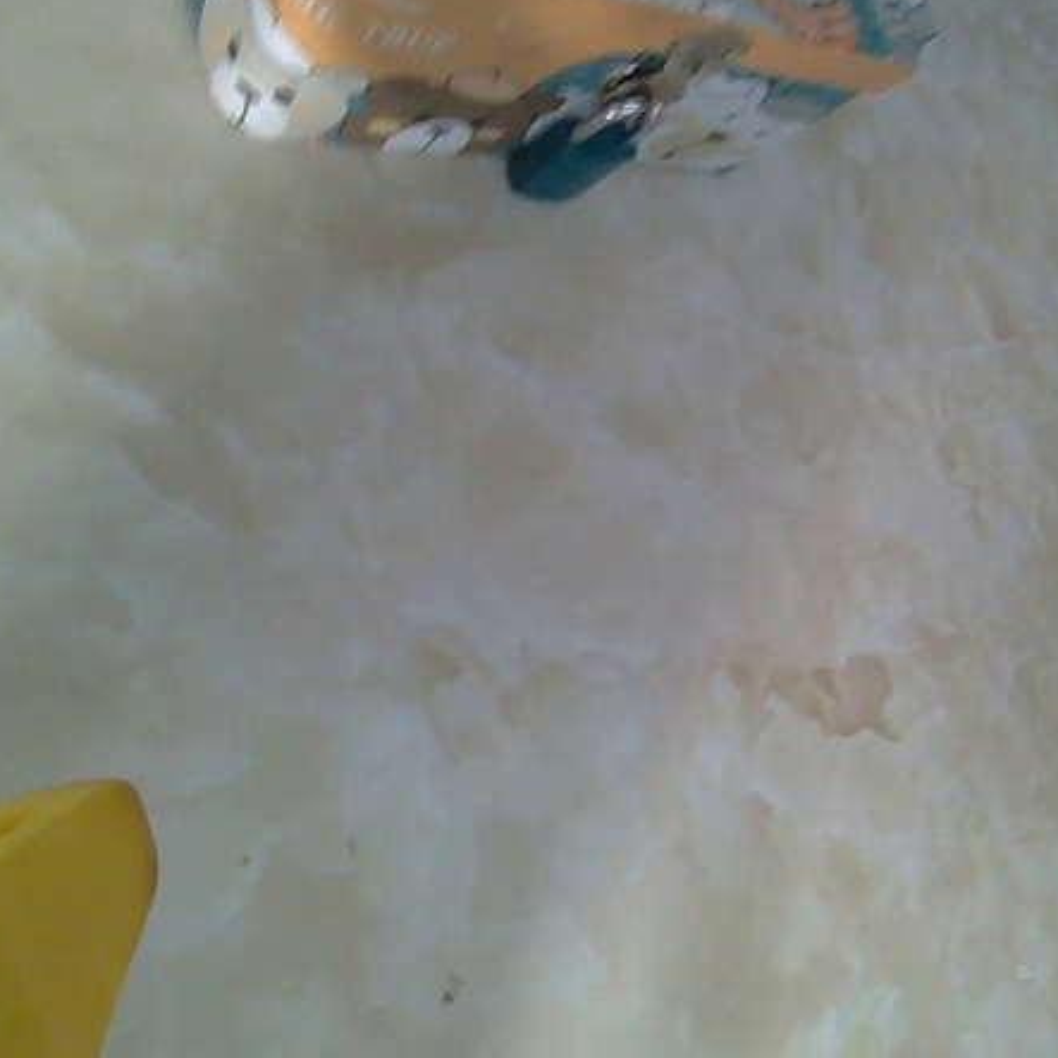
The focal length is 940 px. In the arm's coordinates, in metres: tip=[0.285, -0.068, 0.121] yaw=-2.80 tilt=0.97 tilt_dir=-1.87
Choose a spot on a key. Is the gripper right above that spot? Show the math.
Key: at (571, 146)
Spot straight below the gripper: (228, 791)
Gap right in the picture ~ 0.056 m
Gap up in the picture ~ 0.150 m
Picture right, in the arm's axes = (cos(yaw), sin(yaw)) = (cos(-2.80), sin(-2.80)) = (-0.942, -0.335)
Picture up, in the arm's axes = (-sin(yaw), cos(yaw)) = (0.335, -0.942)
Move = gap right * picture right + gap up * picture up = 0.056 * (-0.942, -0.335) + 0.150 * (0.335, -0.942) = (-0.003, -0.160) m
Target = tip + move = (0.285, -0.068) + (-0.003, -0.160) = (0.282, -0.228) m
Length of the move = sqrt((-0.003)**2 + (-0.160)**2) = 0.160 m
Lined up (within 0.02 m)? 0.160 >= 0.02, so no
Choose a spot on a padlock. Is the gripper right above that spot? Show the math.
Padlock: at (555, 8)
Spot straight below the gripper: (228, 791)
Gap right in the picture ~ 0.020 m
Gap up in the picture ~ 0.140 m
Picture right, in the arm's axes = (cos(yaw), sin(yaw)) = (cos(-2.80), sin(-2.80)) = (-0.942, -0.335)
Picture up, in the arm's axes = (-sin(yaw), cos(yaw)) = (0.335, -0.942)
Move = gap right * picture right + gap up * picture up = 0.020 * (-0.942, -0.335) + 0.140 * (0.335, -0.942) = (0.028, -0.139) m
Target = tip + move = (0.285, -0.068) + (0.028, -0.139) = (0.313, -0.207) m
Length of the move = sqrt(0.028**2 + (-0.139)**2) = 0.142 m
Lined up (within 0.02 m)? 0.142 >= 0.02, so no
